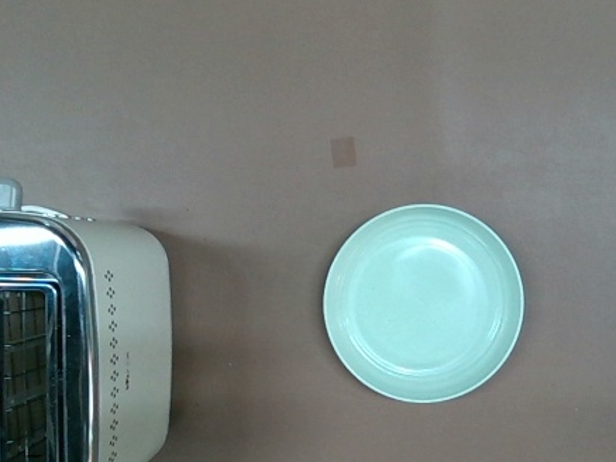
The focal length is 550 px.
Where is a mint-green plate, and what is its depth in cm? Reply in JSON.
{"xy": [424, 292], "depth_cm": 55.7}
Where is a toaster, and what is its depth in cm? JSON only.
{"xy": [65, 293], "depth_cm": 38.9}
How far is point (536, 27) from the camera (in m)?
0.549
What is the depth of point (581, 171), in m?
0.556
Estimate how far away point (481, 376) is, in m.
0.551
